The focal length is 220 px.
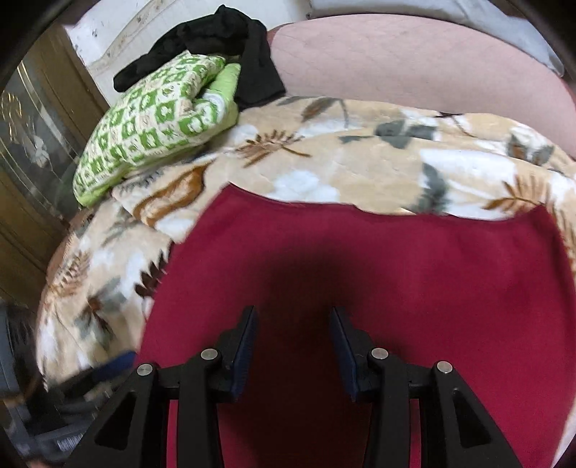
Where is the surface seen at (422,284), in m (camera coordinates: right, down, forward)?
(0.086, 0.019, 0.125)

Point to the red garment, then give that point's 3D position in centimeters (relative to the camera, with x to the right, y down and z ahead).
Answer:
(414, 274), at (8.1, 1.2, 12.9)

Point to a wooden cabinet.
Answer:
(32,144)

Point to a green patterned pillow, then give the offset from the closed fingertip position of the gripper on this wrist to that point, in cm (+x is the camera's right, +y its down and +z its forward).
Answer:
(158, 118), offset (-21.0, -25.4, 12.9)

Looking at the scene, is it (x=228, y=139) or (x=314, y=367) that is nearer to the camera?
(x=314, y=367)

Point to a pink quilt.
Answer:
(414, 61)

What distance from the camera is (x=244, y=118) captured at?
34.1 cm

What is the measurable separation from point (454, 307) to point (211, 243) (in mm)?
186

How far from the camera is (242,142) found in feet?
1.119

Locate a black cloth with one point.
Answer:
(230, 43)

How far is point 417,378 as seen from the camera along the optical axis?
6.2 cm

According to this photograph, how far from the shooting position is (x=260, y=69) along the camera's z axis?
0.909ft

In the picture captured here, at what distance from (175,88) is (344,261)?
35.6 centimetres

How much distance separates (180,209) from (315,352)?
24.4 cm

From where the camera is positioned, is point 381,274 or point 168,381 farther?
point 381,274

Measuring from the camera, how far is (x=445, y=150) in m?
0.168

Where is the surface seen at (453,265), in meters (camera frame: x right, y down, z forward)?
(0.119, 0.008, 0.130)

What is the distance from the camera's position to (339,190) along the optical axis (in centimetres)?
21.3

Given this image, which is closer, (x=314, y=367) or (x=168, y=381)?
(x=168, y=381)

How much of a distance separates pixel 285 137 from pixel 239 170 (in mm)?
114

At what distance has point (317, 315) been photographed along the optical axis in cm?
12.6

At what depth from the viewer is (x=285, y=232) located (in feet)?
0.529
